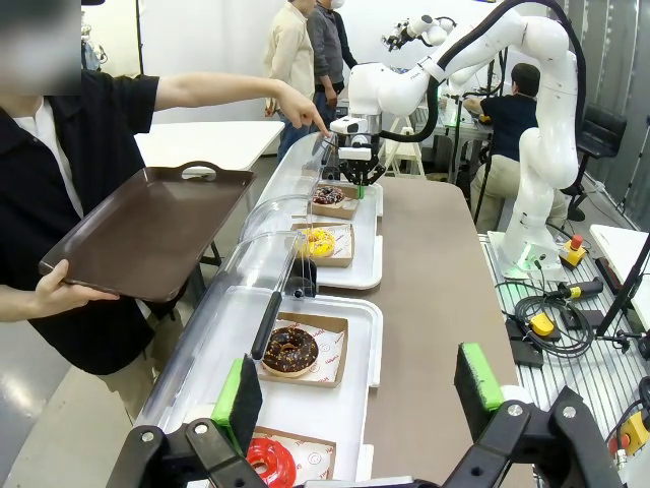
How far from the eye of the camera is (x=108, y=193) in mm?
568

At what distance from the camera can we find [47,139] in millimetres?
429

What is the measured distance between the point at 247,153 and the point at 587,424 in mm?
1361

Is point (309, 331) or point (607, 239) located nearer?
point (309, 331)

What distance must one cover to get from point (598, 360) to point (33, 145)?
48.69 inches

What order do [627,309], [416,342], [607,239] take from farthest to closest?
1. [607,239]
2. [627,309]
3. [416,342]

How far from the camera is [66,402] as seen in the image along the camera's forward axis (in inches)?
52.61

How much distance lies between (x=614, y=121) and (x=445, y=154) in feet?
4.938

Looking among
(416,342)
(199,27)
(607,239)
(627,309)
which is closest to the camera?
(416,342)

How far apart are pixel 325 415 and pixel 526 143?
857 millimetres

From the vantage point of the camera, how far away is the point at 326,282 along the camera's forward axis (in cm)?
69.6

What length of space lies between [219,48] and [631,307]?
117.73 inches

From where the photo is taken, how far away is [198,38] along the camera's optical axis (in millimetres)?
2386

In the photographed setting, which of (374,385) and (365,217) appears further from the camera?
(365,217)

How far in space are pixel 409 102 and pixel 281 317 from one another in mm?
523

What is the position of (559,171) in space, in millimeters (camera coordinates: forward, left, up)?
(757, -574, 189)

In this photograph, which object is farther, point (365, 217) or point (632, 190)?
point (632, 190)

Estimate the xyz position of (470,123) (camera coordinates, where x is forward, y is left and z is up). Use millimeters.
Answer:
(2116, -932, 794)

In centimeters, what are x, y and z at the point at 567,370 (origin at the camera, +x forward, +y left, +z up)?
(70.2, -57.4, -28.6)

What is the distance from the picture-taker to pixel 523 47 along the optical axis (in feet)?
2.106

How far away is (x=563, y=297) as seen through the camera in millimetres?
856

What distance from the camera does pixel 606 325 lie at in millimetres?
647

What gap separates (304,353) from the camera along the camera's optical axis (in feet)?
1.835
